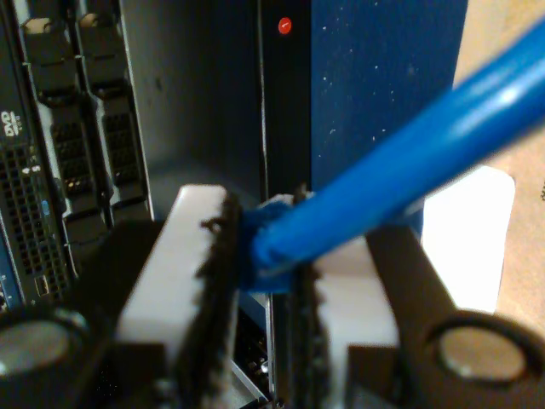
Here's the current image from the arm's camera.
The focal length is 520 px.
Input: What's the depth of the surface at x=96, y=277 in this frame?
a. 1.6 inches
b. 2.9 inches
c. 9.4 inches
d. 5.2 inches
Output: b.
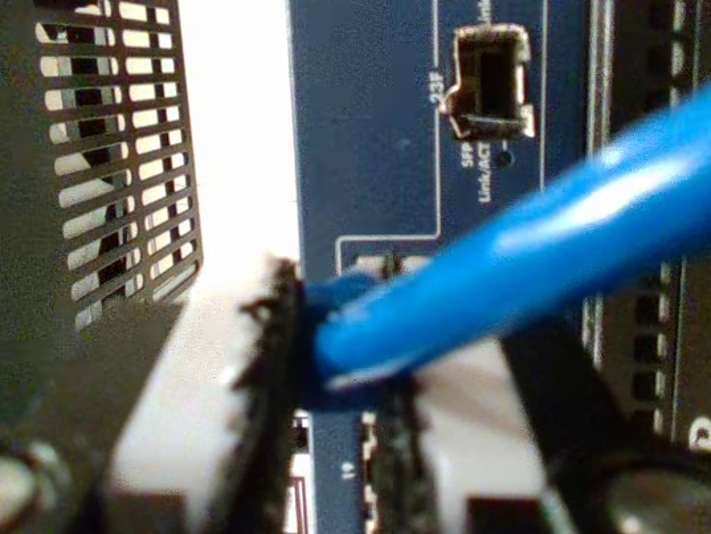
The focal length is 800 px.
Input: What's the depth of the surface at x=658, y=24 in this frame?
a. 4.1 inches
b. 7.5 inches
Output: a.
